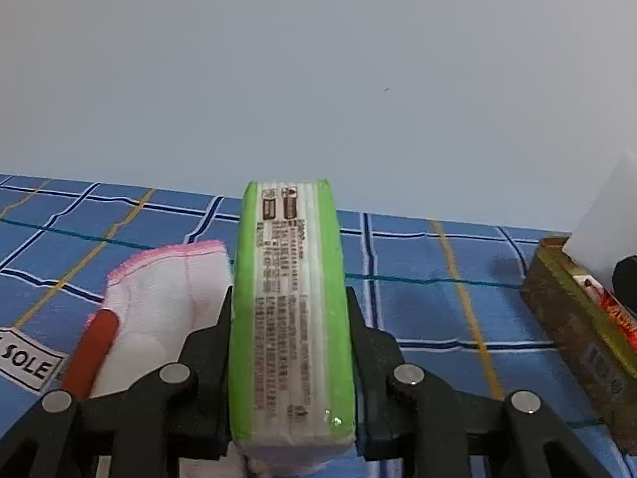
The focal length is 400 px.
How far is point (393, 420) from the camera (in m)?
0.067
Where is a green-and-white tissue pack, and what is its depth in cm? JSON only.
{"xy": [291, 366], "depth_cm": 7.2}
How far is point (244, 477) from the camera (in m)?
0.138
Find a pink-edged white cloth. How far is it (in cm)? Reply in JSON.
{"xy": [163, 294], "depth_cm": 23.2}
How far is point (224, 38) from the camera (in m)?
0.376
